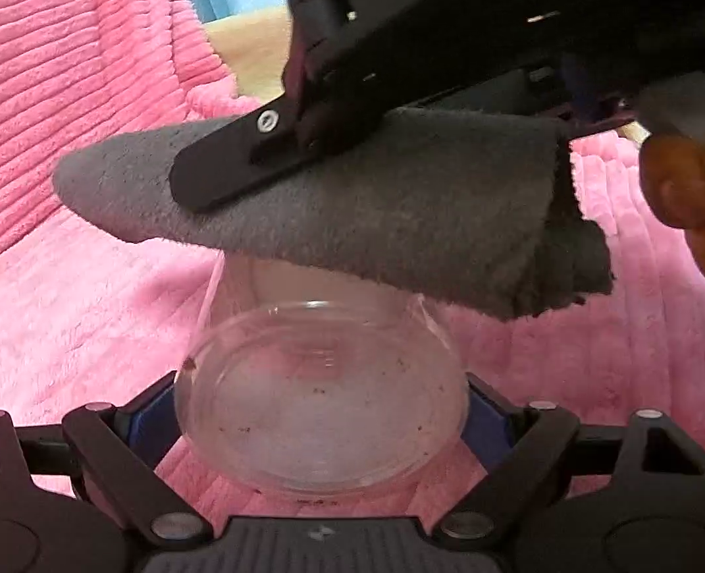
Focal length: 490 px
camera depth of the surface at (288,456) - 123mm
Distance (the surface at (592,366), the surface at (256,401)) - 147mm
range delta the surface at (54,113) minus the surface at (256,401) - 297mm
spatial distance the surface at (288,456) to the surface at (54,113) - 470mm
